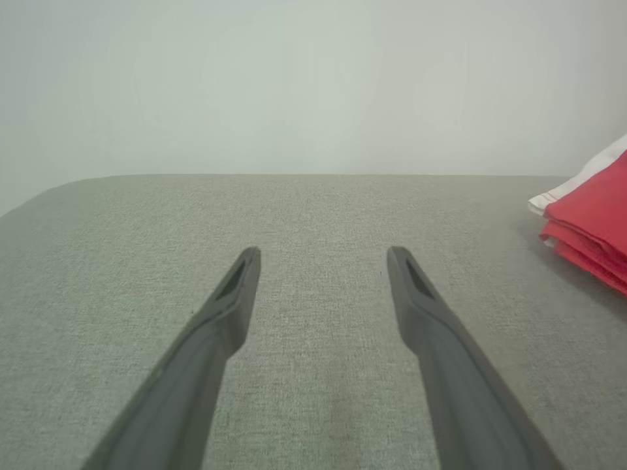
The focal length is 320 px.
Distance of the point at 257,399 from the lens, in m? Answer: 0.169
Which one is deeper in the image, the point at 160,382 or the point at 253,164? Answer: point at 253,164
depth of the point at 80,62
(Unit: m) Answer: 0.510
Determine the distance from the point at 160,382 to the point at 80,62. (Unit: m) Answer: 0.647
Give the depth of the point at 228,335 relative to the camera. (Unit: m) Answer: 0.081
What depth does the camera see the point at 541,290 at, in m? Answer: 0.233
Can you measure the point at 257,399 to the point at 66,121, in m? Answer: 0.628
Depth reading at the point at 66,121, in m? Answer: 0.553
